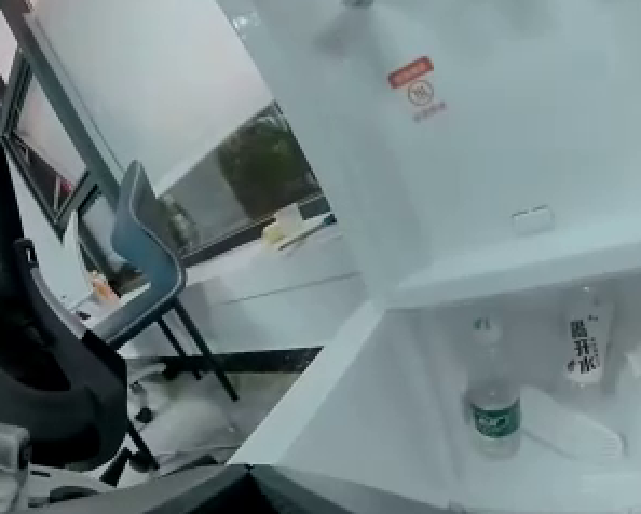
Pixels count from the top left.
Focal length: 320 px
Let me know the depth of the spot at column 85, row 197. Answer in centimeters.
=> From where the picture was taken, the spot at column 85, row 197 is about 155.9cm away.
Where in the image do you see a bottle, and how far from the camera (in centimeters)?
=> column 493, row 396, 38.0cm
